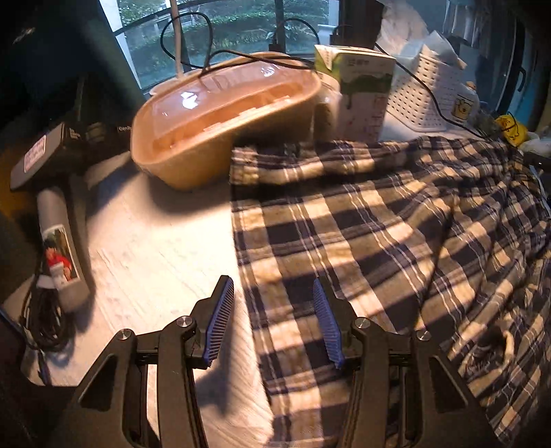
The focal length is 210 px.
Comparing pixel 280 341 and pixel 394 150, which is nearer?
pixel 280 341

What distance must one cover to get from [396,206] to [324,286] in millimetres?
97

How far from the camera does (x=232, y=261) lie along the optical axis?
0.132m

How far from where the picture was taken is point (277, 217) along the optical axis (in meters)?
0.149

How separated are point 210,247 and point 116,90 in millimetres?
188

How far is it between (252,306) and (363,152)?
0.479ft

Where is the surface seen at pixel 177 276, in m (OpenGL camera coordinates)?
(-0.063, -0.033, -0.124)

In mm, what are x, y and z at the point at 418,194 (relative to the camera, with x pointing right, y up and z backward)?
(120, 25, -148)

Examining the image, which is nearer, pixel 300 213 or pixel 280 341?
pixel 280 341

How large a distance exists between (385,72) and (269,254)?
0.588 feet

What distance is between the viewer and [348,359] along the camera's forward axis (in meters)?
0.061

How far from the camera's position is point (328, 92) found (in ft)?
0.504

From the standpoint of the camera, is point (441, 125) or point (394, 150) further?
point (441, 125)

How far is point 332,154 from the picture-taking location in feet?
0.516

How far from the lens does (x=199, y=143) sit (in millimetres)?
125

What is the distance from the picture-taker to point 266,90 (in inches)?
6.07

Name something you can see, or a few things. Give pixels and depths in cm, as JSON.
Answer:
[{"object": "tan lidded container", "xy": [223, 114], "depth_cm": 15.4}, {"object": "white perforated basket", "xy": [414, 103], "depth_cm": 20.8}, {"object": "carton", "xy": [365, 89], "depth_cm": 14.4}]

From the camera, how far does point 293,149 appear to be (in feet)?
0.513
